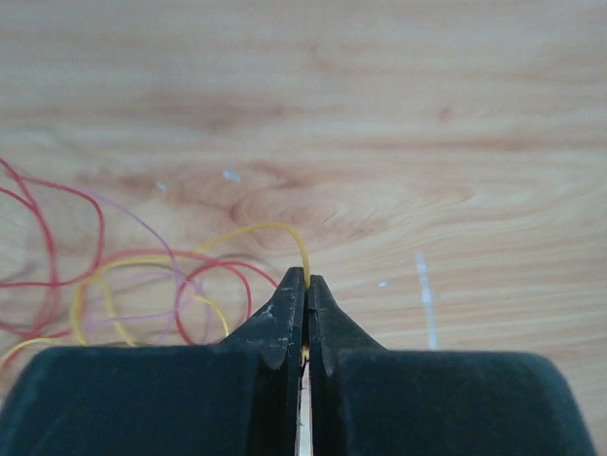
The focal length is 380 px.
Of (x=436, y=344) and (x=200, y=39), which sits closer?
(x=200, y=39)

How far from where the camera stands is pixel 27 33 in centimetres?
20.9

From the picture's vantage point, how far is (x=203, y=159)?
0.22 metres

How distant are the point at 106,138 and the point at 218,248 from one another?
0.09 meters

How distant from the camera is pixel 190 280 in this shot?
0.738 feet

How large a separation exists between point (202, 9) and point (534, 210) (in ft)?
0.79

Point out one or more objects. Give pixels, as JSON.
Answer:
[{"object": "yellow wire", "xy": [262, 227]}]

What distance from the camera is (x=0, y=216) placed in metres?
0.21

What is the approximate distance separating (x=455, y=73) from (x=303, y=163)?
0.11m

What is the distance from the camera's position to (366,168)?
0.766 feet

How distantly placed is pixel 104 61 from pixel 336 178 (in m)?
0.15

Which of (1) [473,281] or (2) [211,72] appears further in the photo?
(1) [473,281]

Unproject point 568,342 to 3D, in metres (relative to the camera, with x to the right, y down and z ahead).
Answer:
(0.181, 0.078, 0.254)

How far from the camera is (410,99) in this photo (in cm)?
23.5

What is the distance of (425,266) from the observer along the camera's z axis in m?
0.24

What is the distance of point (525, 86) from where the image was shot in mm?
243

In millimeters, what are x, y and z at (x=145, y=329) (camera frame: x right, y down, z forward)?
(-93, 60, 223)
